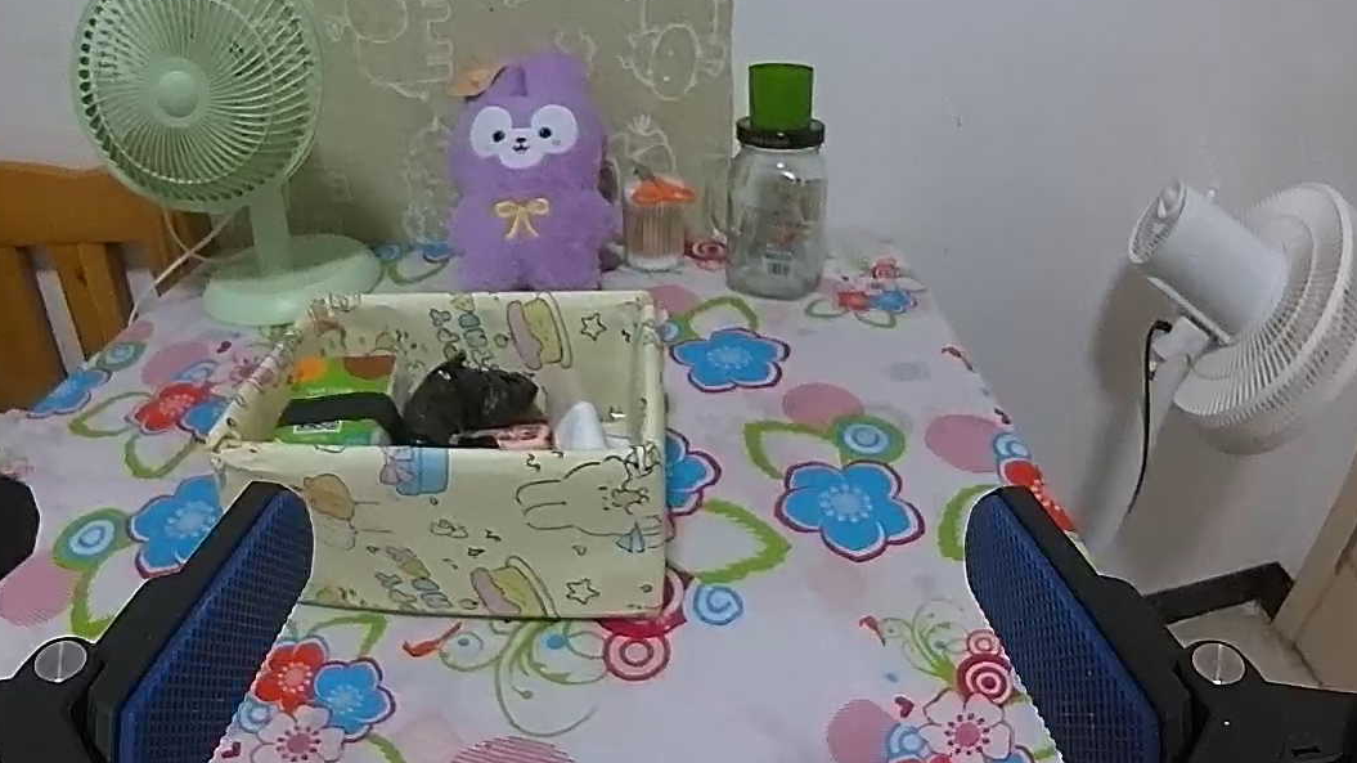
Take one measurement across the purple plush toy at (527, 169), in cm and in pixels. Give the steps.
True span ~ 13.3 cm
Edges: (450, 171), (603, 169)
Apparent span = sqrt((603 - 450)**2 + (171 - 169)**2) = 153 px
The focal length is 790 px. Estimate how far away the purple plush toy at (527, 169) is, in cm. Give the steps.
Depth = focal length * true span / apparent span = 790 * 13.3 / 153 = 68.7 cm
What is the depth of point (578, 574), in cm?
32.2
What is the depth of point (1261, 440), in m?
0.56
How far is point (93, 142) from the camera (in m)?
0.53
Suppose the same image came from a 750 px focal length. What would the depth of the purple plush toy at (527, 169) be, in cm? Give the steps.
Depth = focal length * true span / apparent span = 750 * 13.3 / 153 = 65.2 cm
